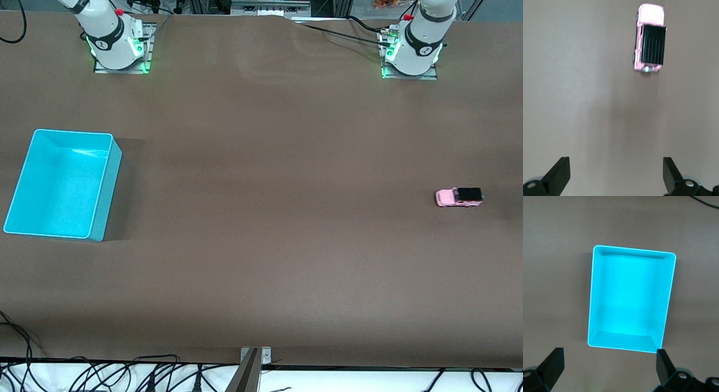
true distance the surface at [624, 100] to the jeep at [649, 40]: 12.4 cm
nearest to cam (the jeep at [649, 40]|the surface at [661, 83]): the jeep at [649, 40]
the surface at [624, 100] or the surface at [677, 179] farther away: the surface at [624, 100]
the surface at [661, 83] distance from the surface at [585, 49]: 16.8 cm
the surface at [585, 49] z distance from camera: 31.1 cm
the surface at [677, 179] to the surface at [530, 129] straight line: 29.3 cm
